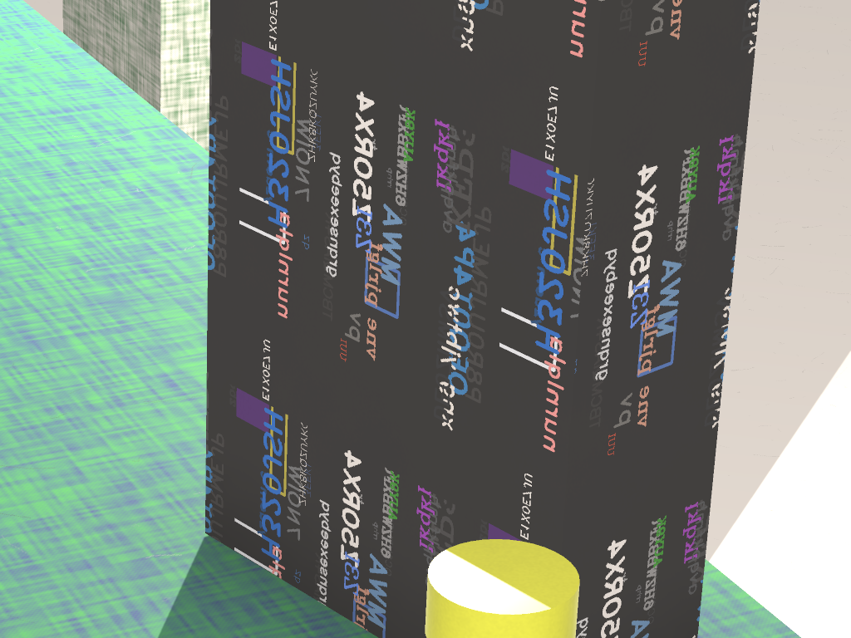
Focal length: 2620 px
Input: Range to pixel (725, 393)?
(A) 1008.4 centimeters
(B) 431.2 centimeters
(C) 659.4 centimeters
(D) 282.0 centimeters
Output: D
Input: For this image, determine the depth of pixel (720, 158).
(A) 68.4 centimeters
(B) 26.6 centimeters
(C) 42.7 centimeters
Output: A
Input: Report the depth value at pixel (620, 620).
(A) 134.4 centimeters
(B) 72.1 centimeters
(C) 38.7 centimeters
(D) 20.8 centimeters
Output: B
